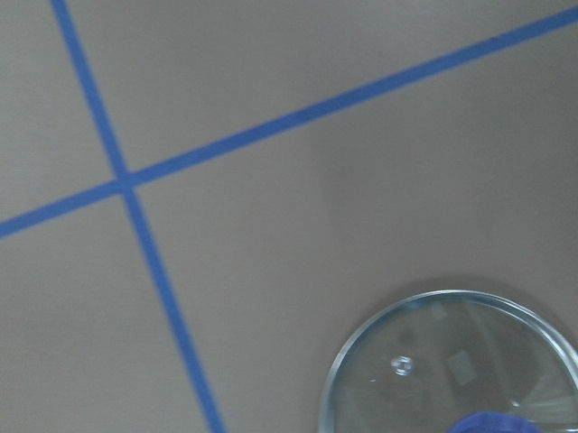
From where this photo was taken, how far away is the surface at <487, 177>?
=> About 12.1 inches.
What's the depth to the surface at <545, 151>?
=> About 12.1 inches.
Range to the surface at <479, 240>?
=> About 12.1 inches.
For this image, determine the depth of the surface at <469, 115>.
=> About 12.2 inches.
